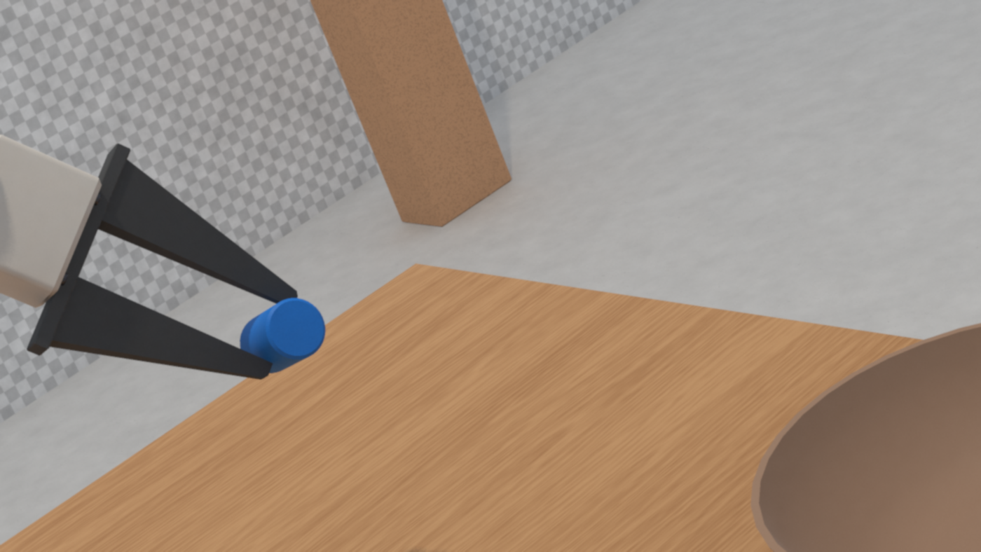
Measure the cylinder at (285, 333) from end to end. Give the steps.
True span ≈ 3.2 cm
Opposite edges: (253, 354), (320, 313)
Span in pixels = √((320 − 253)² + (354 − 313)²) = 79 px
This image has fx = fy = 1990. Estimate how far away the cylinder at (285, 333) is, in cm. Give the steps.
Distance from the camera = focal length × true span ÷ span in pixels = 1990 × 3.2 ÷ 79 = 80.6 cm
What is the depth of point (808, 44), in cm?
405.3
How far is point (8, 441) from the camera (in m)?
3.680
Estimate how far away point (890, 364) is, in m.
0.754
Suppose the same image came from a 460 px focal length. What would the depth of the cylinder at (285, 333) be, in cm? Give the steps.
Distance from the camera = focal length × true span ÷ span in pixels = 460 × 3.2 ÷ 79 = 18.6 cm
